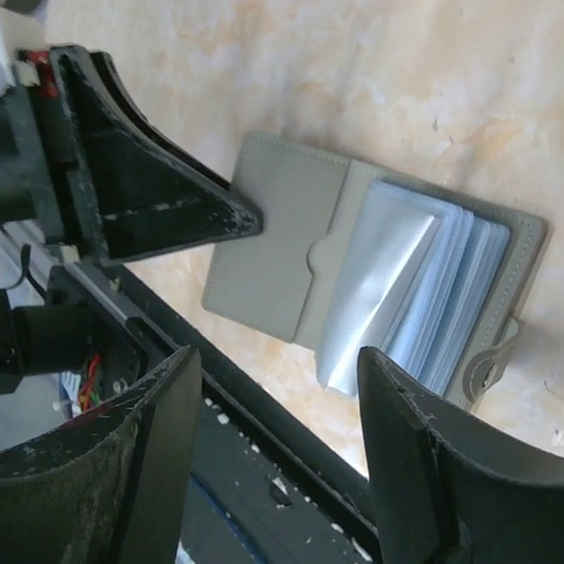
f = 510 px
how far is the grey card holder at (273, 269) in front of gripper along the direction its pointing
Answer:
The grey card holder at (273, 269) is 11 cm ahead.
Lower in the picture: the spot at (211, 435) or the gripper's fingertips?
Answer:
In the picture, the spot at (211, 435) appears lower than the gripper's fingertips.
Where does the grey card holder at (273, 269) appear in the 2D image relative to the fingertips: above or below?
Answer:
In the 2D image, the grey card holder at (273, 269) is above the fingertips.
